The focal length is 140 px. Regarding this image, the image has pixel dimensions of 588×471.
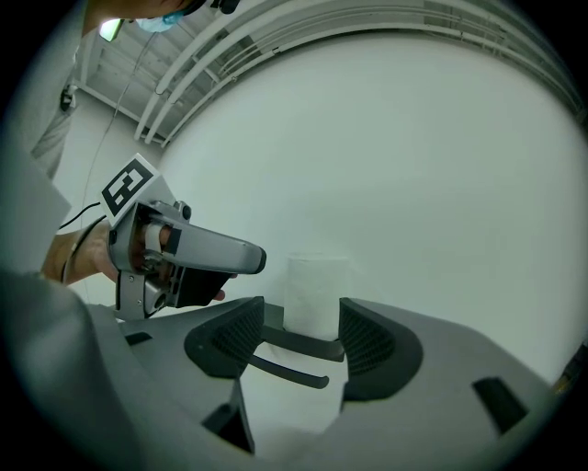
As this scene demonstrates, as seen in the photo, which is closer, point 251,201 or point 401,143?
point 401,143

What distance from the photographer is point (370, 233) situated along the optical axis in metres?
0.223

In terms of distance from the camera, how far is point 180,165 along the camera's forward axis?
0.726 m

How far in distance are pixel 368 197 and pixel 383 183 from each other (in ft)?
0.135

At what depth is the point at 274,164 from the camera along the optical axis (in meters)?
0.346

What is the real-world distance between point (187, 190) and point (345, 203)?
69.8 cm

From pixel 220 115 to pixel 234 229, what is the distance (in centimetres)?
80.9

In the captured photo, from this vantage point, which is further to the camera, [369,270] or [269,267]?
[269,267]

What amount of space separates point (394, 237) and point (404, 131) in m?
0.252

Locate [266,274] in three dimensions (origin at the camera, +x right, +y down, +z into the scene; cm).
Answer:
(-6.1, 9.2, 28.5)

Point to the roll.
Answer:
[316, 295]

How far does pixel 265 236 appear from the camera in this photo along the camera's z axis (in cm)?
30.8

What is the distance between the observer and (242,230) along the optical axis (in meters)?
0.342

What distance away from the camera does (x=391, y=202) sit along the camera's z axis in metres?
0.217

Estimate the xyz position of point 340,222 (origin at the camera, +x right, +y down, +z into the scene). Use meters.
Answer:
(0.082, -0.017, 0.248)

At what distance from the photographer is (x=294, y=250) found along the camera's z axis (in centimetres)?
27.1

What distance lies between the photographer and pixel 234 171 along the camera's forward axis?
0.415m

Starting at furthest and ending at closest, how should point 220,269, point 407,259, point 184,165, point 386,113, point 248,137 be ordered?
point 184,165, point 248,137, point 386,113, point 407,259, point 220,269
